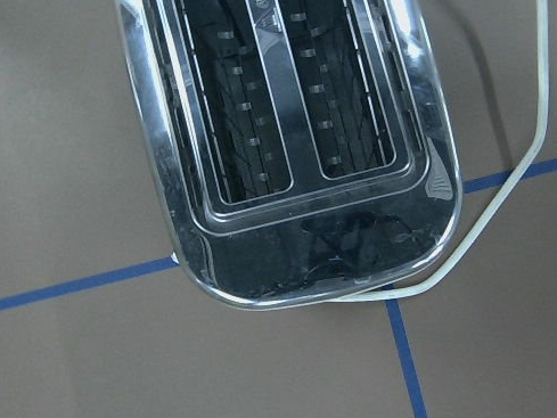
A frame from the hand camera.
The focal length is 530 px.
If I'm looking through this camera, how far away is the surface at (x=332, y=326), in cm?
approx. 43.7 cm
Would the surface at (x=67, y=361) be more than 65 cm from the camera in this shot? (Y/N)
N
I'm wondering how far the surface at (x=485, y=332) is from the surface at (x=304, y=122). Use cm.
approx. 26.1 cm
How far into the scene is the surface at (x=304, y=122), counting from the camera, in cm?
approx. 26.7 cm
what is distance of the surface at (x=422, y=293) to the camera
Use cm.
approx. 43.0 cm
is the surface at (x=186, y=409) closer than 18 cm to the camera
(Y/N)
N
